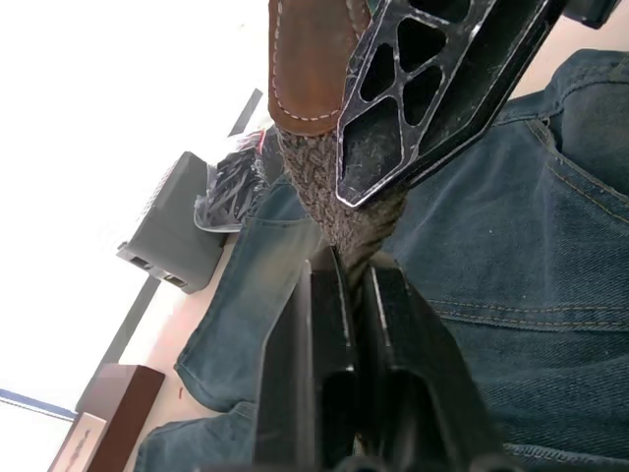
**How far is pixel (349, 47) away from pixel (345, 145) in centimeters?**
2.4cm

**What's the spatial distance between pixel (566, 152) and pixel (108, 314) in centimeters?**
70.6cm

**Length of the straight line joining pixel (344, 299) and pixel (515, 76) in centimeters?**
4.8cm

